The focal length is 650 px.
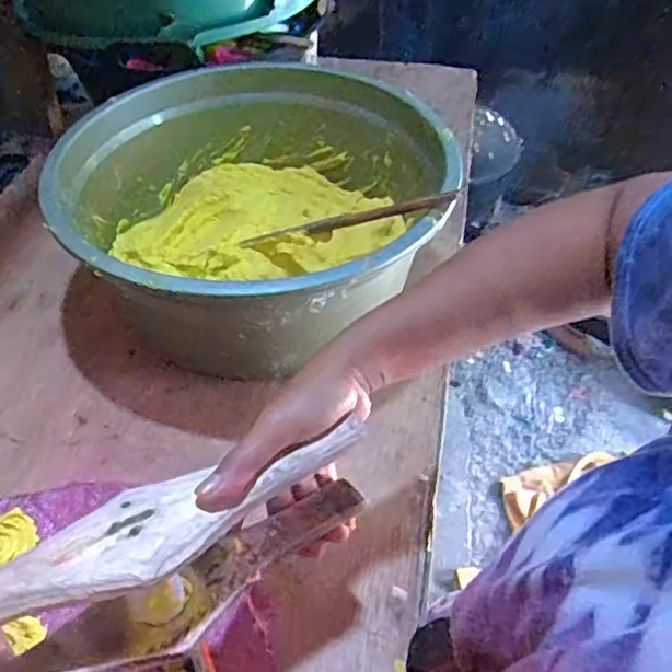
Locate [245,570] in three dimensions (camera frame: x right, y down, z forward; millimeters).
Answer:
(-58, 148, 414)

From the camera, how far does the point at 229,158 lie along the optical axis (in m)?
0.880

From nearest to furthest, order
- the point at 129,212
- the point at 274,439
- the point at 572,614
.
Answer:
1. the point at 572,614
2. the point at 274,439
3. the point at 129,212

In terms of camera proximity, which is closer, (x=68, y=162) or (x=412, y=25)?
(x=68, y=162)

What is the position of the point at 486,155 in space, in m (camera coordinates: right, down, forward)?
(0.432, -0.526, 1.938)

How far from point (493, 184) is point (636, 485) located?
5.751 feet

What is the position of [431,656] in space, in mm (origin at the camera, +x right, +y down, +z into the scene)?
(63, 215, 456)

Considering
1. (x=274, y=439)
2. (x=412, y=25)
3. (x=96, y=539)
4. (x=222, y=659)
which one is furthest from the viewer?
(x=412, y=25)

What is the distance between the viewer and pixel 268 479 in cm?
38.3

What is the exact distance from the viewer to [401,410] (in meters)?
0.666

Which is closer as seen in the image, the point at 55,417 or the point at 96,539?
the point at 96,539

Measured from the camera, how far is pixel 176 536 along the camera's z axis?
0.354 meters

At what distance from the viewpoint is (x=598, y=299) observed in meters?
0.456

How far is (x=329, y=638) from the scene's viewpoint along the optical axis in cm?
51.7

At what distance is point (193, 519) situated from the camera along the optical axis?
360mm

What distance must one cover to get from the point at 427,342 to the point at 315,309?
0.585 ft

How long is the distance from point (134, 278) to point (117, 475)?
0.191m

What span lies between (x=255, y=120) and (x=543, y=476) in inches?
49.48

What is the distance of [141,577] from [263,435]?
103 millimetres

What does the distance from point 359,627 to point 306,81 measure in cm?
62.7

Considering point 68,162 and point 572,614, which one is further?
point 68,162

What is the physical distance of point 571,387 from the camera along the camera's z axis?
1.931 m

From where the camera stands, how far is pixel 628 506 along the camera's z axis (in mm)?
319
